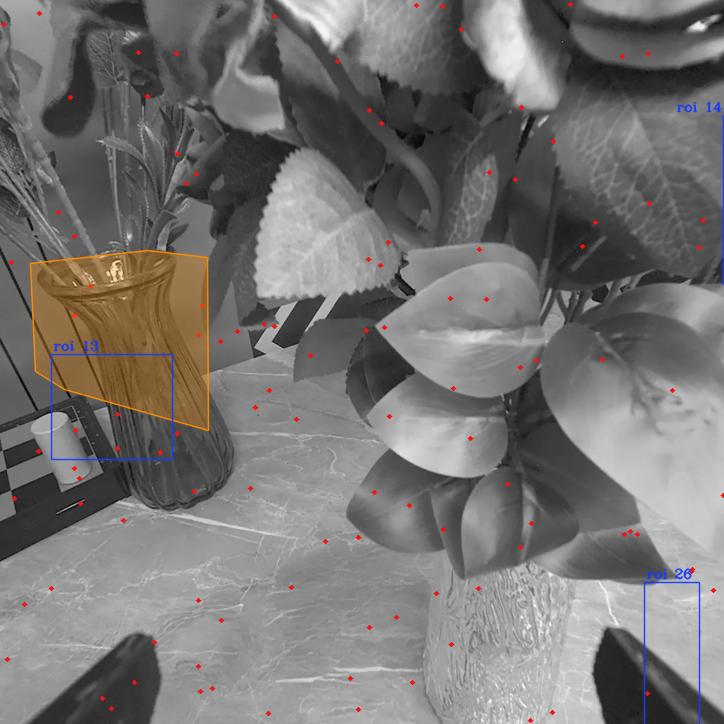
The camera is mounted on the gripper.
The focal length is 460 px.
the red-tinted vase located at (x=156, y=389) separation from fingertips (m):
0.358
